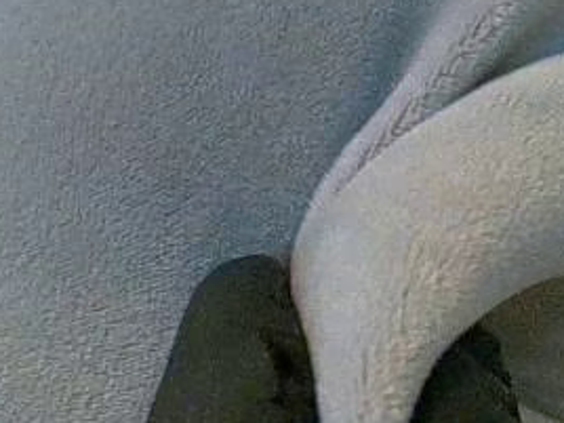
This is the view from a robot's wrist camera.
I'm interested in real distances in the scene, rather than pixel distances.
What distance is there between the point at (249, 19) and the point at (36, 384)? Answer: approx. 4.8 cm
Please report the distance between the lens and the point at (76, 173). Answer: approx. 10.0 cm
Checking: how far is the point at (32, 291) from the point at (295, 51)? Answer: approx. 4.1 cm
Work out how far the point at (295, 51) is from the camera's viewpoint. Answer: approx. 9.8 cm
